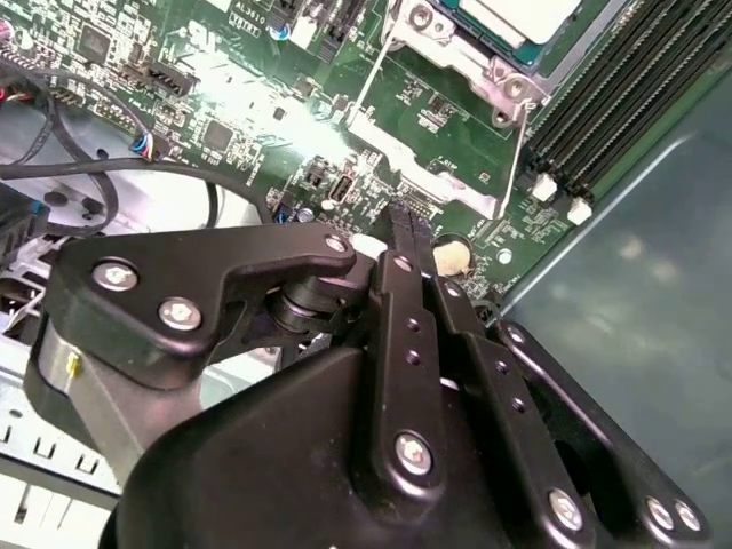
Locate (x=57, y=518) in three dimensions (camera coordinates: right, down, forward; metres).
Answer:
(-0.287, 0.231, 0.420)

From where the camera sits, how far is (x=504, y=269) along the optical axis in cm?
23.2

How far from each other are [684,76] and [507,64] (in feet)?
0.23

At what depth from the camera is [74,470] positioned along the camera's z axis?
0.662ft

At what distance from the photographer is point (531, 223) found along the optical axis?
218 millimetres

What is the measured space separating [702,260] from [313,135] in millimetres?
160

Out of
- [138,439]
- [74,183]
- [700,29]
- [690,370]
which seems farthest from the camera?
[74,183]

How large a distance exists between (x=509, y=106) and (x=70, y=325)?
0.18 m

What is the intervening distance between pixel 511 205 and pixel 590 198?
0.03m

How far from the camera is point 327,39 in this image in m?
0.16

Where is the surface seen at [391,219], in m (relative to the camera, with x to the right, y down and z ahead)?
(0.009, -0.018, 0.151)

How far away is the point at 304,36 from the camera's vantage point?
0.534 ft

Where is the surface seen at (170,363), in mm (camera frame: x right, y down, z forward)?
(-28, 13, 66)

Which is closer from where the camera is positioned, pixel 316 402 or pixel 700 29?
pixel 316 402

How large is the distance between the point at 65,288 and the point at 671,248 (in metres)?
0.19

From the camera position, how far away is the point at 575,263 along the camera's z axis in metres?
0.21

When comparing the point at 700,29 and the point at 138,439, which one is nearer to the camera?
the point at 138,439

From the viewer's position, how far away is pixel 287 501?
5.6cm

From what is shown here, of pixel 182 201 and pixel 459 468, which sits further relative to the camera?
pixel 182 201

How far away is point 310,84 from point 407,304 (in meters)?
0.12

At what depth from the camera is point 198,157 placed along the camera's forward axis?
0.684 feet

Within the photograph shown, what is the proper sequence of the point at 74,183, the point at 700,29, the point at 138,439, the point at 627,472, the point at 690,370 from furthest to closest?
the point at 74,183 → the point at 690,370 → the point at 700,29 → the point at 627,472 → the point at 138,439

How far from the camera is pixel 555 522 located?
0.204 feet
